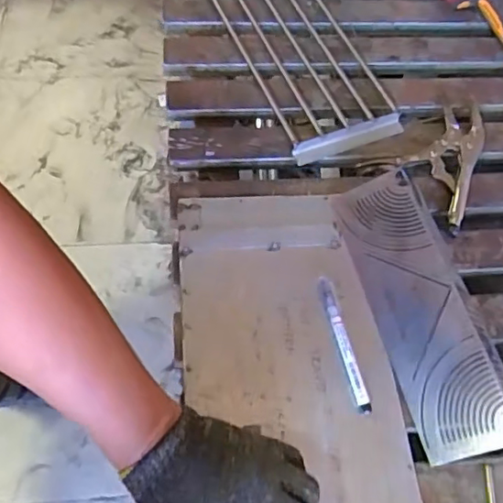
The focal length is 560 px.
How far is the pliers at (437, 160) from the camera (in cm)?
67.5
